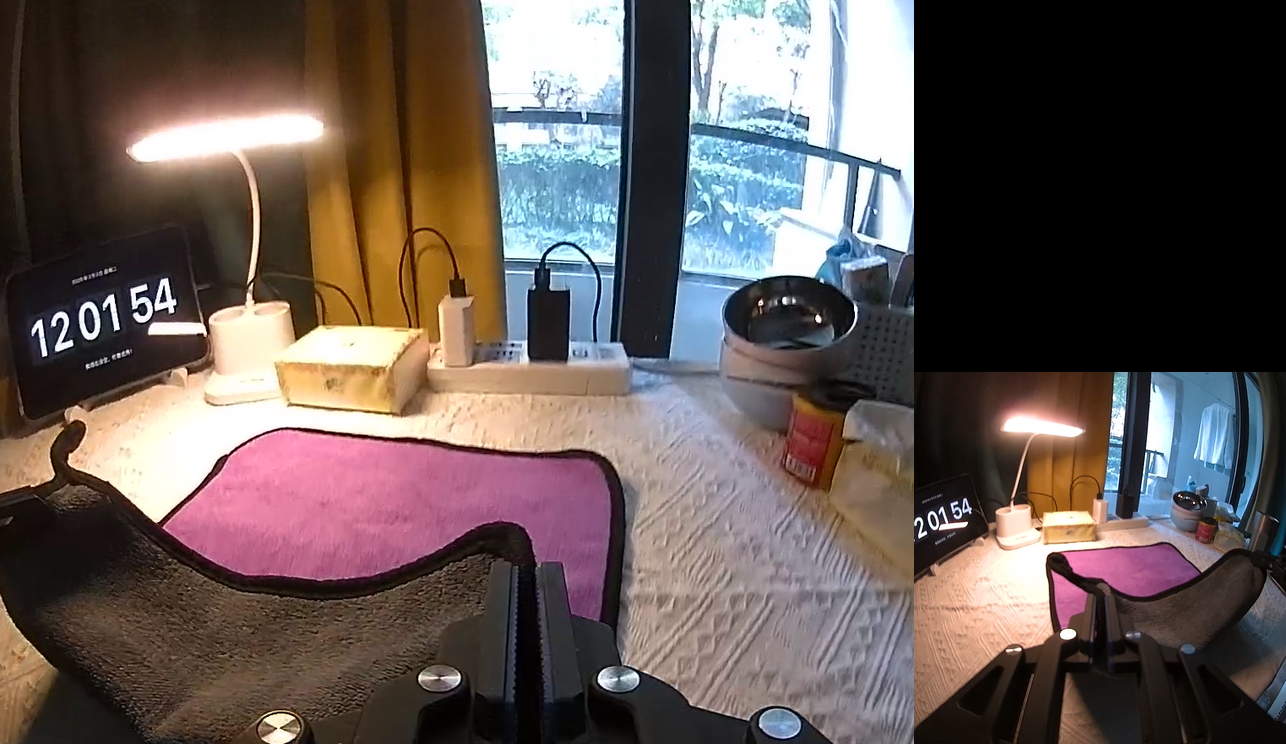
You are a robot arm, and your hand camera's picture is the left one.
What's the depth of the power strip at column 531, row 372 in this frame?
48.0 centimeters
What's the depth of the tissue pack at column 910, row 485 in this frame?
21.9 centimeters
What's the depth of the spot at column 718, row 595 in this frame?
23.6 centimeters
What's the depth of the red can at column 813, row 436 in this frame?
30.2 centimeters
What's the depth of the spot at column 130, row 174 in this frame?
55.7 centimeters
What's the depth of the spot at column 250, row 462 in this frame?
38.9 centimeters
